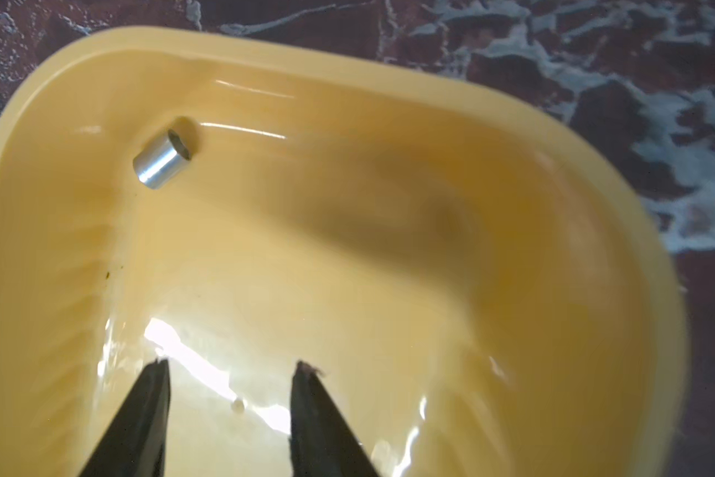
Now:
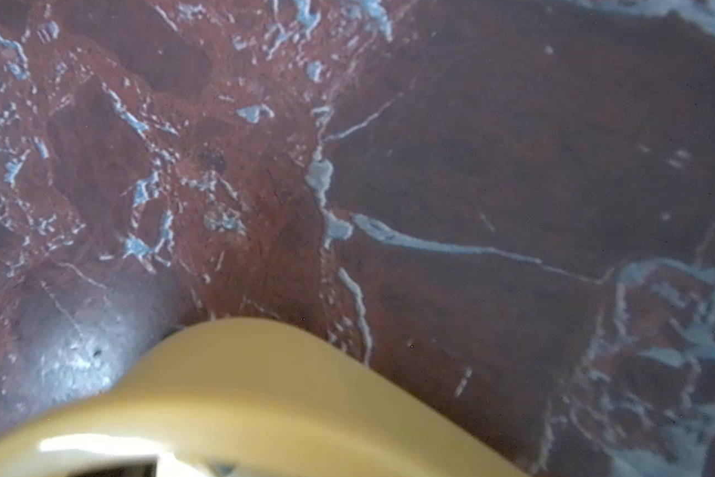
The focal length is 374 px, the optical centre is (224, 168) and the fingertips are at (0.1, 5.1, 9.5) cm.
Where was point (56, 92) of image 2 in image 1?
[35, 32]
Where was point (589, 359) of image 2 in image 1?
[380, 52]
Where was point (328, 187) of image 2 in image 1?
[200, 16]
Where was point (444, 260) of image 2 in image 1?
[279, 30]
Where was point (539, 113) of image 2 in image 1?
out of view
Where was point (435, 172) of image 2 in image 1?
out of view
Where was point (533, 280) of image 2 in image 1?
[334, 18]
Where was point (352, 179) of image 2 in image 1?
[212, 5]
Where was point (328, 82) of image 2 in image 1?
out of view
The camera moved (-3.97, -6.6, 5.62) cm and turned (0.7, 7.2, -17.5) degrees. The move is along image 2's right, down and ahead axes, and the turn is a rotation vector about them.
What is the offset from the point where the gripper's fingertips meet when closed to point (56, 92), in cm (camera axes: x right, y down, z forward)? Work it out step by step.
Same point in image 1: (35, 32)
Lens distortion: small
Corrected for the turn = (35, 32) rotated by (-0.7, -7.2, 17.5) degrees = (28, -33)
Shift in y = -33 − 92 = -125 px
Pixels from centre = -33 − 168 = -201 px
Depth = (focal length × move down − pixels from centre × move ahead) / shift = (374 × (-6.6) − (-201) × 5.62) / (-125) = (-2468.4 − (-1129.62)) / (-125) = -1338.78 / (-125) = 10.7 cm
Right of the camera ≈ -4.8 cm
Down from the camera ≈ -2.0 cm
Offset = (right, down, depth) − fingertips = (-4.8, -2.0, 10.7) − (0.1, 5.1, 9.5) = (-4.9, -7.1, 1.2) cm
Would closing now pinch that exact spot? no
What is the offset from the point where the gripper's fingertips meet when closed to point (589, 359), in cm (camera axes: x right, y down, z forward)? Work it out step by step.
Same point in image 1: (380, 52)
Lens distortion: small, but non-square pixels can throw off triangulation
Depth ≈ 9.2 cm
Right of the camera ≈ 9.0 cm
Down from the camera ≈ 4.4 cm
Offset = (right, down, depth) − fingertips = (9.0, 4.4, 9.2) − (0.1, 5.1, 9.5) = (8.9, -0.7, -0.3) cm
Would closing now pinch that exact spot? no
